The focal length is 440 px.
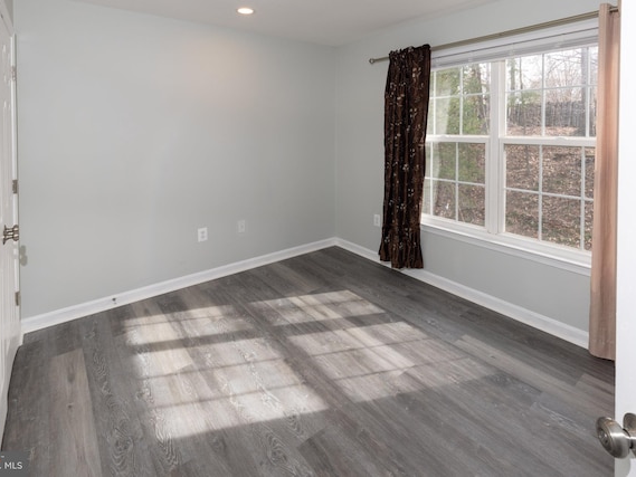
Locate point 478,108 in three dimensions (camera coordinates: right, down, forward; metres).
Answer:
(1.30, -1.05, 3.60)

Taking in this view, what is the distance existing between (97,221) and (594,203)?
11.4 feet

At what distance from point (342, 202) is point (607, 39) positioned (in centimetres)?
310

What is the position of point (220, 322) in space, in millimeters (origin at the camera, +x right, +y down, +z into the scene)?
(-735, 632, 3301)

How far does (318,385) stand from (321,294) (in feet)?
4.74

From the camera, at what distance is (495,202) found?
3.52 metres

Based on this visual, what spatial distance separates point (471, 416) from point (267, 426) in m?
1.01

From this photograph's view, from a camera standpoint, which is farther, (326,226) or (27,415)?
(326,226)

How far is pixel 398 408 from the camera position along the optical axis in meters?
2.28

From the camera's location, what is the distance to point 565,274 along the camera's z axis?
3.01 meters

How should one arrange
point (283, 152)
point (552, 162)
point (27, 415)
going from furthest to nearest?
point (283, 152) > point (552, 162) > point (27, 415)

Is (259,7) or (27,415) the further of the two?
(259,7)

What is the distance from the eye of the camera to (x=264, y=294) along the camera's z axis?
386 cm

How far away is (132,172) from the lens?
3604mm

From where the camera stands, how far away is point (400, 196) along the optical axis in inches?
163

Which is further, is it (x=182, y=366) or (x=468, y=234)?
(x=468, y=234)

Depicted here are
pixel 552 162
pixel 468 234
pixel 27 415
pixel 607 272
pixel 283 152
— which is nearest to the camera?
pixel 27 415

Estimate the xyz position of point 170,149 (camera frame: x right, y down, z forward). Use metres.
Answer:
(-1.29, -0.78, 3.81)

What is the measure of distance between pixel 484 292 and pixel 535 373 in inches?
42.3

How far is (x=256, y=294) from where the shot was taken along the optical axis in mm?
3861

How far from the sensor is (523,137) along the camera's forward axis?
3.28m

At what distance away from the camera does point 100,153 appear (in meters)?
3.39

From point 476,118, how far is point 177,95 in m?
2.53
